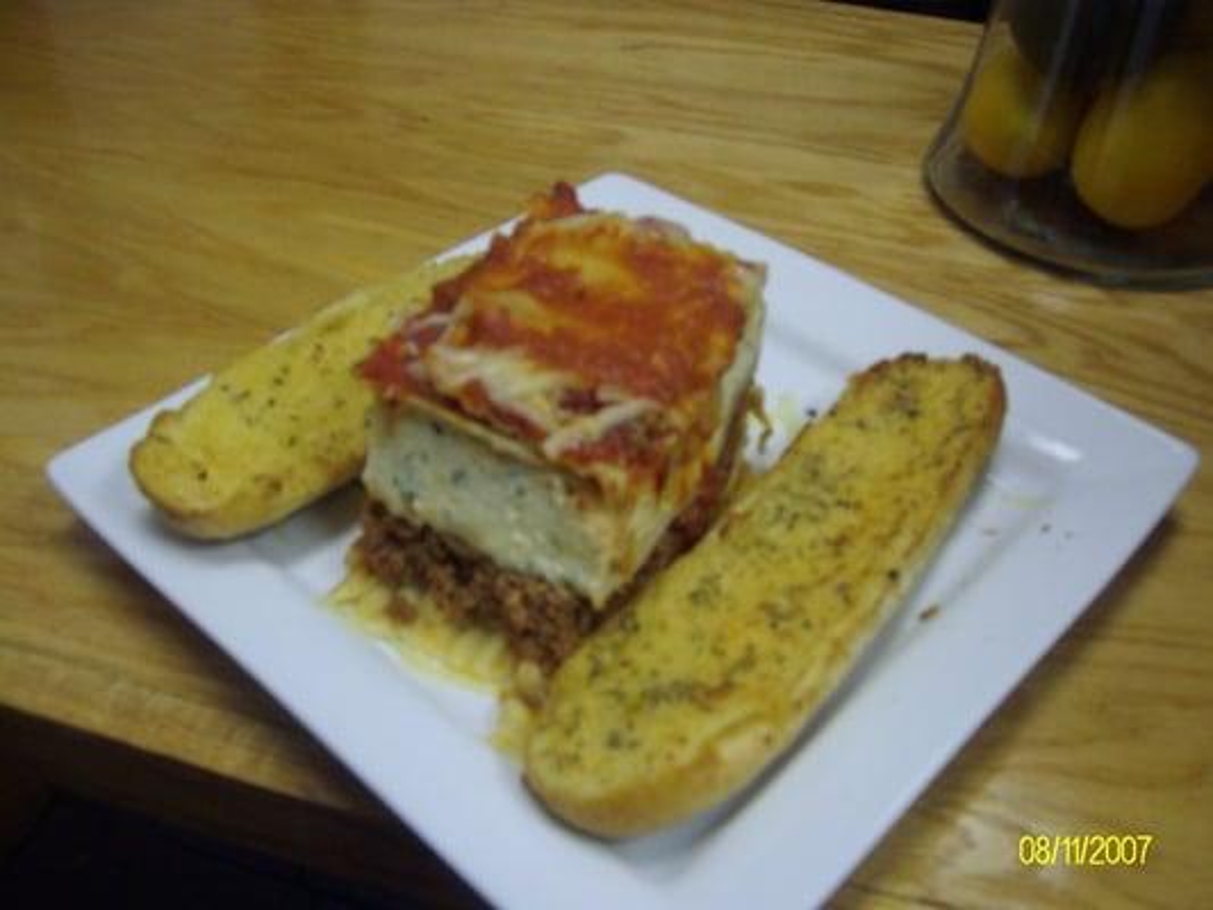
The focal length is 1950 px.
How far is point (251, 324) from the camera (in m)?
0.65
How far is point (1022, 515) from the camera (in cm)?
53.4
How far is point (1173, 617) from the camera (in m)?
0.53
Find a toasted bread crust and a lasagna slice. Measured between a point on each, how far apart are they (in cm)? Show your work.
Toasted bread crust: at (768, 606), depth ≈ 48.1 cm
Lasagna slice: at (558, 422), depth ≈ 48.1 cm
Difference across the image ≈ 6.9 cm
Depth difference = 48.1 − 48.1 = 0.0 cm
Distance = √(difference across the image² + depth difference²) = √(6.9² + 0.0²) = 6.9 cm
